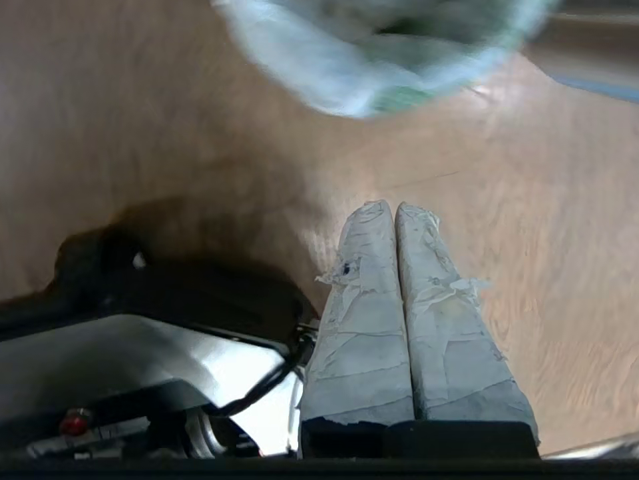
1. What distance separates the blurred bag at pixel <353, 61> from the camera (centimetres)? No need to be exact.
It's 27 centimeters away.
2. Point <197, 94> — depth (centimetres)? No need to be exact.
56 centimeters, roughly.
